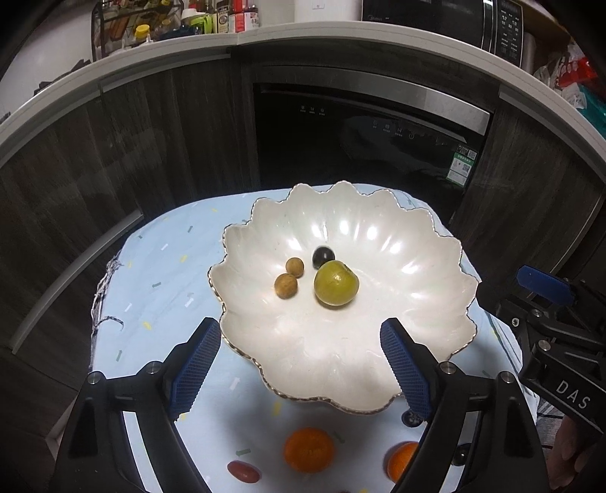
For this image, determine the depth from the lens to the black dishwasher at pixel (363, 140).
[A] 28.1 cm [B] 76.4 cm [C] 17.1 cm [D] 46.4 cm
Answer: [D]
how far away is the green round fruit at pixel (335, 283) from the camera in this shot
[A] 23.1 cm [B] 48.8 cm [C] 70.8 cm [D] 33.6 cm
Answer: [A]
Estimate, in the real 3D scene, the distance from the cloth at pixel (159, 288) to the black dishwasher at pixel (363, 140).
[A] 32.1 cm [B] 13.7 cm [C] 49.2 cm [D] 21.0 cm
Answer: [C]
